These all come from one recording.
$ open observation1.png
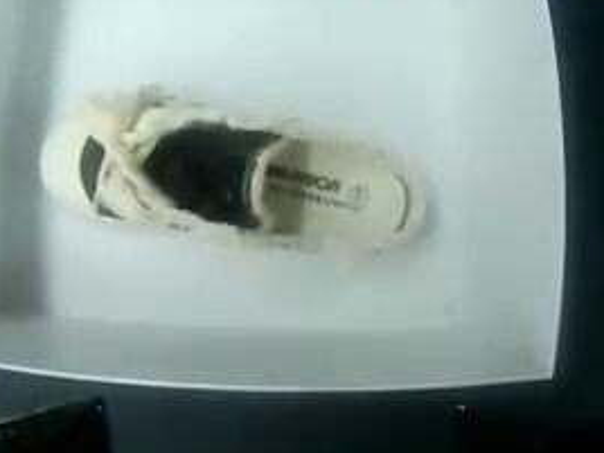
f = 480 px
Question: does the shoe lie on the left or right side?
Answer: Left.

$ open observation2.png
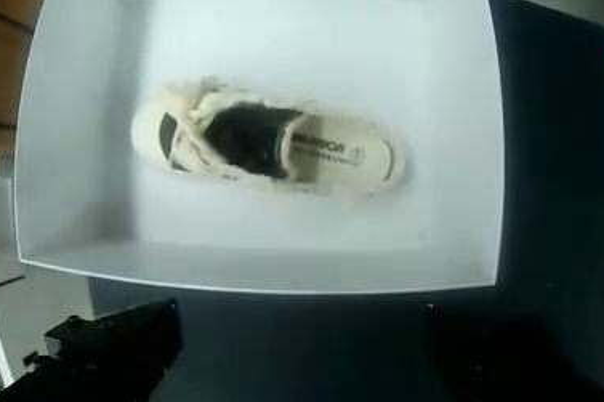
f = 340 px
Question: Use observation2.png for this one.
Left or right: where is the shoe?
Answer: Left.

